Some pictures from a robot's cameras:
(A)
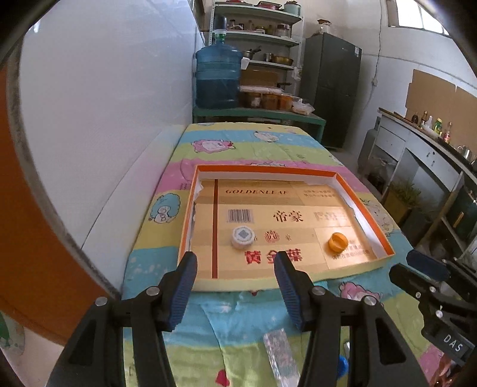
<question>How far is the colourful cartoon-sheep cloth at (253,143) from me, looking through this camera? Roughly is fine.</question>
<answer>21 inches.</answer>
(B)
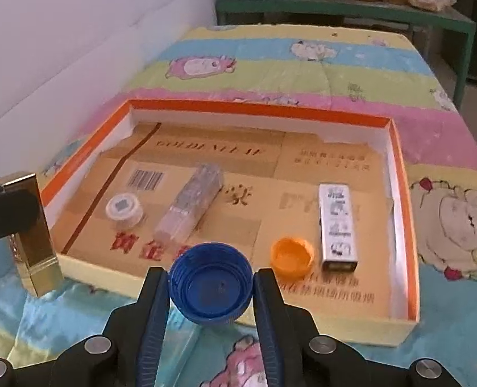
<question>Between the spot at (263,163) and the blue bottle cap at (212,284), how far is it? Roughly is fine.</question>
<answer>9 inches.</answer>
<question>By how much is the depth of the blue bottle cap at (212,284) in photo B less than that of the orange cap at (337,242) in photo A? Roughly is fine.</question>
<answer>5 inches.</answer>
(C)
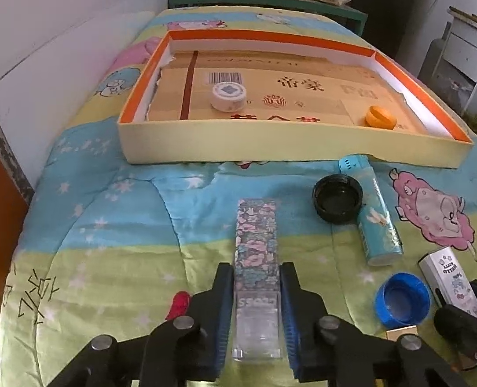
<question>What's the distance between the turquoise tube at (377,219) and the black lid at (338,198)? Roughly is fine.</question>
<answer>1 inch.</answer>
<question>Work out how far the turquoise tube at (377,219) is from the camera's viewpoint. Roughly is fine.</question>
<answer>6 inches.</answer>
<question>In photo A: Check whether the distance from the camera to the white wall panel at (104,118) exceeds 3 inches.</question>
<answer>Yes.</answer>
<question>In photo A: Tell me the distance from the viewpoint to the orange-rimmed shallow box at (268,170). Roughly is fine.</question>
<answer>14 inches.</answer>
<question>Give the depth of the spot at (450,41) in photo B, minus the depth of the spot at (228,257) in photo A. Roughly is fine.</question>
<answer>61 inches.</answer>
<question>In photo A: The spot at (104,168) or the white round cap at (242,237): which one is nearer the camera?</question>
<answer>The spot at (104,168).</answer>
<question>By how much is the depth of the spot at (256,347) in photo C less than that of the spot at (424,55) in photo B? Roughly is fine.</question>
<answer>71 inches.</answer>
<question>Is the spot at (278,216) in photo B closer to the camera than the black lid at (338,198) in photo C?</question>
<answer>No.</answer>
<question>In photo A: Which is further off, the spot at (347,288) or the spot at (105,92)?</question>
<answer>The spot at (347,288).</answer>
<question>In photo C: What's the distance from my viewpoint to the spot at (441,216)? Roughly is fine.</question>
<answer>6 inches.</answer>
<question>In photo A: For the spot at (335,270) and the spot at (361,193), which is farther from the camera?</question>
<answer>The spot at (361,193).</answer>
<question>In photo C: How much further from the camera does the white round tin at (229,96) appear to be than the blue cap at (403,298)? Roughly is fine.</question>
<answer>4 inches.</answer>
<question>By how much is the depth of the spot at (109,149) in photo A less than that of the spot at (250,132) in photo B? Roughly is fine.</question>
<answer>8 inches.</answer>
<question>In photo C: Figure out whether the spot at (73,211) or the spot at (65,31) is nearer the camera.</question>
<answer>The spot at (73,211).</answer>
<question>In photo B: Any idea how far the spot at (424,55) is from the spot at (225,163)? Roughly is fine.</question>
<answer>84 inches.</answer>
